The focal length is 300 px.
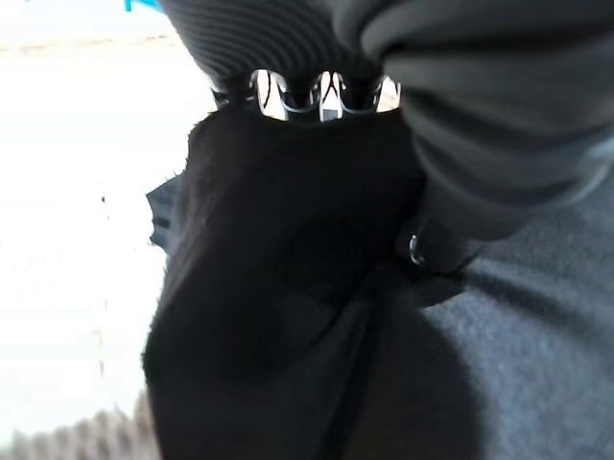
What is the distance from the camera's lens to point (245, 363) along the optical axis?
0.07 m

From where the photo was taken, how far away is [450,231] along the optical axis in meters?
0.09

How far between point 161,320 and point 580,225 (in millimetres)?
136

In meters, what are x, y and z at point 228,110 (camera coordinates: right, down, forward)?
(-0.028, -0.045, 0.099)

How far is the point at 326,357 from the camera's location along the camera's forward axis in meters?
0.07

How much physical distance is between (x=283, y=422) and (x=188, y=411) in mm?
20

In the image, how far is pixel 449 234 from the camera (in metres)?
0.09

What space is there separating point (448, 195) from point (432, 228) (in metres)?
0.02

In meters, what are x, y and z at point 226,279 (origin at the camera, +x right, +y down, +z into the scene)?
(-0.021, 0.008, 0.073)

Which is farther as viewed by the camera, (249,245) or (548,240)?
(548,240)

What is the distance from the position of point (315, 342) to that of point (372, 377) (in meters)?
0.02

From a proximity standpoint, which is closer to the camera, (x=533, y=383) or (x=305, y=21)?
(x=305, y=21)

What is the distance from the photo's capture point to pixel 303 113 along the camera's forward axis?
0.12m

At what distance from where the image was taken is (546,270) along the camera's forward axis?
0.11 metres

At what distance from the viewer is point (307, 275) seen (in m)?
0.08

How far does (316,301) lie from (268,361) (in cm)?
1.9

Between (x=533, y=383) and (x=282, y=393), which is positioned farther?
(x=533, y=383)

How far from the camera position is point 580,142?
4.9 cm

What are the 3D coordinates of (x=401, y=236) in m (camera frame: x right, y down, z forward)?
(0.027, -0.003, 0.092)

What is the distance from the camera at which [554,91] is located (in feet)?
0.14

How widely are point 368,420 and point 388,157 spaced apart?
70mm
